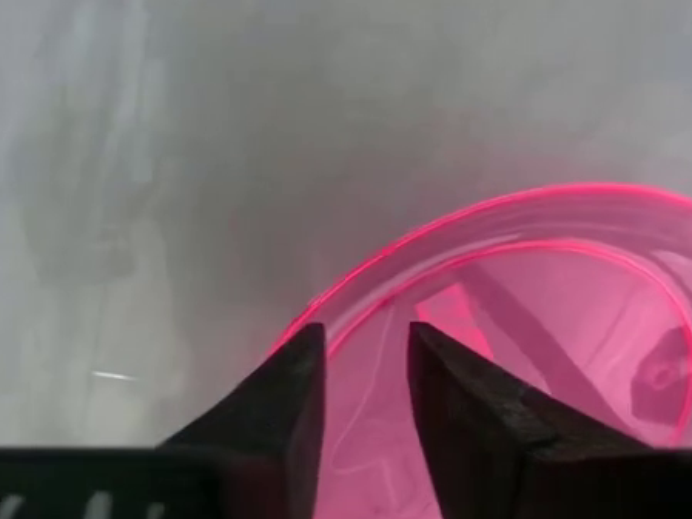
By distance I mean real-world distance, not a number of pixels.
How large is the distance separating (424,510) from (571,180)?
0.09 metres

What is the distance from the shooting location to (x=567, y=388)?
132mm

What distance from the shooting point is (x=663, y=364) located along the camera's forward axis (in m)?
0.14

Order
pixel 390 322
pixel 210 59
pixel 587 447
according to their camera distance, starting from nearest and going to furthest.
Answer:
pixel 587 447 < pixel 210 59 < pixel 390 322

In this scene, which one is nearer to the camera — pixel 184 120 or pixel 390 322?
pixel 184 120

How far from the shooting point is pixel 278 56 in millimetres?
96

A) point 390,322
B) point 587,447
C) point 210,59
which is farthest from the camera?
point 390,322

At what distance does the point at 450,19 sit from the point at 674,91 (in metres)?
0.06

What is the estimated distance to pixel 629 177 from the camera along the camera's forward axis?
0.12 metres

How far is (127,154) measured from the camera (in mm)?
98

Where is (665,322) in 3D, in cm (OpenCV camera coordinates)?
(8.2, 1.6, 13.1)

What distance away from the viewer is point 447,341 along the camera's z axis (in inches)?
3.78

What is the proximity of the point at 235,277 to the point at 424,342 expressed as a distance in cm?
4.5

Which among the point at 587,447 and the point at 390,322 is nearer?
the point at 587,447

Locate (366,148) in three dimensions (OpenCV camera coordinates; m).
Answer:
(0.004, -0.023, 0.106)

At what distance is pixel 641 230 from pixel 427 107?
0.204ft

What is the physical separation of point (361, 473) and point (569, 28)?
4.51 inches

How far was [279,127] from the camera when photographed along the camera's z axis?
0.10 metres

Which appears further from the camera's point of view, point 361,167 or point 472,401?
point 361,167

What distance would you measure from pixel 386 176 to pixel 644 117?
0.198 feet

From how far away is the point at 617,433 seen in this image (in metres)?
0.06

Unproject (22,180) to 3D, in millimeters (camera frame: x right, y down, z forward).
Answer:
(-64, -16, 95)

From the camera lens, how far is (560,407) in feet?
0.23
